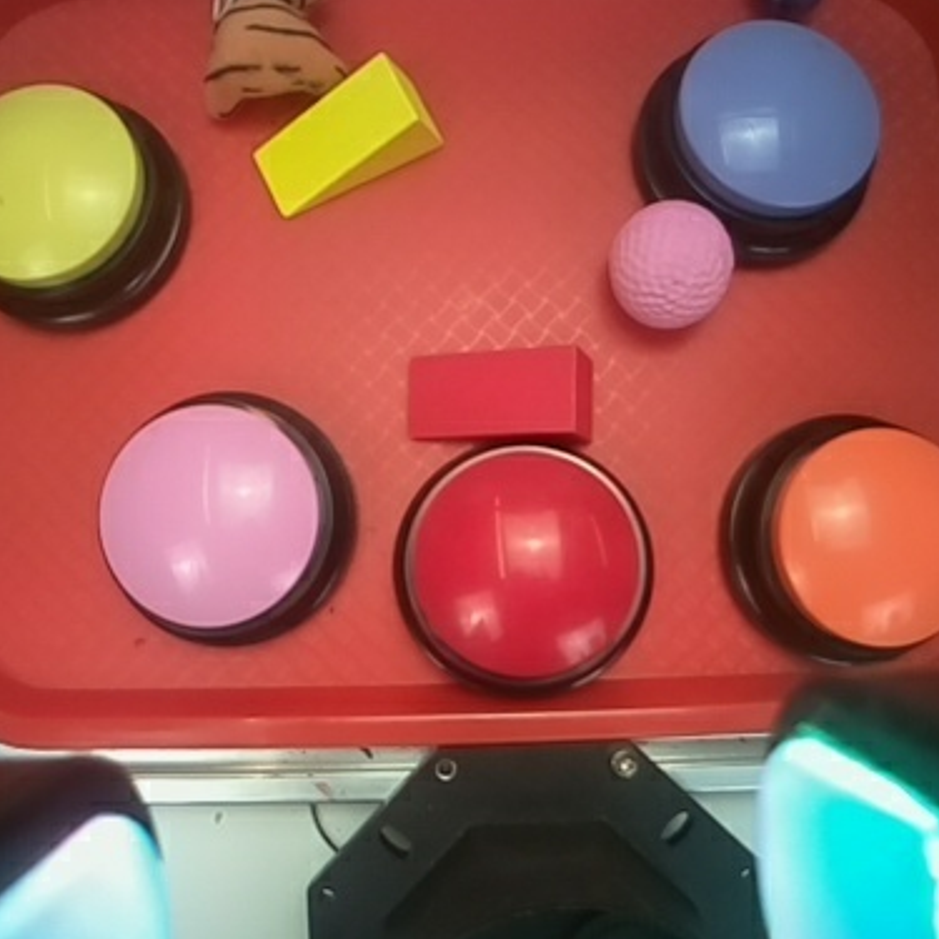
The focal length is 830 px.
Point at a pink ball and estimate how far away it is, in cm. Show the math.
Position in the image: (674, 249)
Endpoints: (671, 201), (671, 329)
Span in pixels = 329 − 201 = 128 px
Physical span ≈ 4.2 cm
Distance = focal length × physical span ÷ span in pixels = 830 × 4.2 ÷ 128 = 27.2 cm
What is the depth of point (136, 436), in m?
0.266
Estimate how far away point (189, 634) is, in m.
0.275
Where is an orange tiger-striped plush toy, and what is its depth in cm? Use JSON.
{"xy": [269, 51], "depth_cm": 27.3}
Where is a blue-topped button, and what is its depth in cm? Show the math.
Position in the image: (774, 101)
Endpoints: (679, 118), (880, 118)
Span in pixels = 880 − 679 = 201 px
Physical span ≈ 7.0 cm
Distance = focal length × physical span ÷ span in pixels = 830 × 7.0 ÷ 201 = 28.9 cm
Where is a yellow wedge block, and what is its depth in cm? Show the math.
Position in the image: (369, 126)
Endpoints: (263, 174), (417, 97)
Span in pixels = √((417 − 263)² + (174 − 97)²) = 172 px
Physical span ≈ 6.3 cm
Distance = focal length × physical span ÷ span in pixels = 830 × 6.3 ÷ 172 = 30.4 cm
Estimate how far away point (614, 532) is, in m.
0.265
